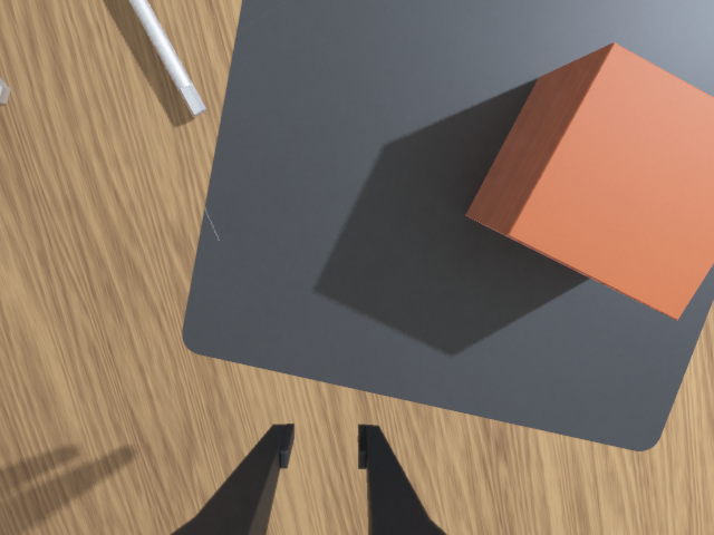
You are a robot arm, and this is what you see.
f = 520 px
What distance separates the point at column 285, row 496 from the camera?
22.9 cm.
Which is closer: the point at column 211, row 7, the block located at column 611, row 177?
The block located at column 611, row 177.
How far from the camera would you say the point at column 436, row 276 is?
20.9 cm.
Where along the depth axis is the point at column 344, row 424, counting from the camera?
22.2 cm.
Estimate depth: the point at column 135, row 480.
22.7 cm.
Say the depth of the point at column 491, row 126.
19.8 cm.
